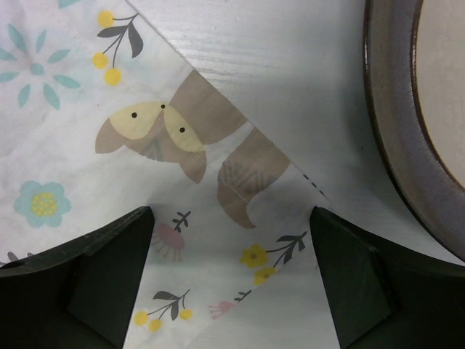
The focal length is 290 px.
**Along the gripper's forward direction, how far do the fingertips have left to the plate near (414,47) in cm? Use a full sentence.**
In the gripper's forward direction, the gap from the tips to the plate measures 2.8cm.

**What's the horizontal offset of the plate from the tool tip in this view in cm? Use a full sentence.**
I need to move sideways to line up with the plate, and the move is 7.2cm right.

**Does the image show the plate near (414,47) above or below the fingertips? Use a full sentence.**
In the image, the plate near (414,47) is above the fingertips.

